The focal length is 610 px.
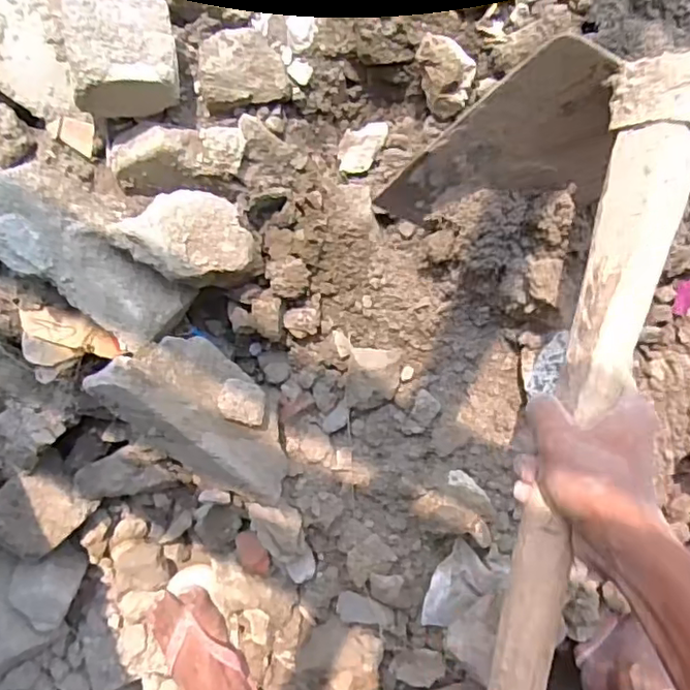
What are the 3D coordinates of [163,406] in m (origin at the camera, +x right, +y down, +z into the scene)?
(-0.171, 0.058, 0.580)

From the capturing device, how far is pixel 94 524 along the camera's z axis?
808 millimetres

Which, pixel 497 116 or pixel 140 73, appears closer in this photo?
pixel 497 116

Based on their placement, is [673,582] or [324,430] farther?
[324,430]

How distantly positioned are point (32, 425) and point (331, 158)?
0.43 metres

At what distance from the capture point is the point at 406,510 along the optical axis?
28.56 inches

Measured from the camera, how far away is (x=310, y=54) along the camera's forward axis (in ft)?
2.04

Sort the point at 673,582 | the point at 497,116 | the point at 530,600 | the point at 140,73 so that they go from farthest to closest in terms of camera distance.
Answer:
1. the point at 140,73
2. the point at 497,116
3. the point at 530,600
4. the point at 673,582

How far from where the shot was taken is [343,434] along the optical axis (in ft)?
2.32

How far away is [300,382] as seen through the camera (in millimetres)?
723

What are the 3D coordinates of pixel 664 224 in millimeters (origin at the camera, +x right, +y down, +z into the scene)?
(211, -80, 406)

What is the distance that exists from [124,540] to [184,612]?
0.12m

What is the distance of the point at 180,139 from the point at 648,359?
53.1 centimetres

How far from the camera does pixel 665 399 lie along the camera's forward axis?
25.60 inches

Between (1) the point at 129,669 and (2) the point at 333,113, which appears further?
(1) the point at 129,669

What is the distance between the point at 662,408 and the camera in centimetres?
65.4

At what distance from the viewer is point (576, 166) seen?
543mm

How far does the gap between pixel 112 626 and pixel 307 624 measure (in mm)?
287

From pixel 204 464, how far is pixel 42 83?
41.5 centimetres

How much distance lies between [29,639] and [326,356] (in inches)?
21.37

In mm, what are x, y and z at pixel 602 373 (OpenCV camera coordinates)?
(168, 19, 401)

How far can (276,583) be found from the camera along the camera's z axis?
2.430ft

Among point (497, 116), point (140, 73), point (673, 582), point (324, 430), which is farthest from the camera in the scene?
point (324, 430)
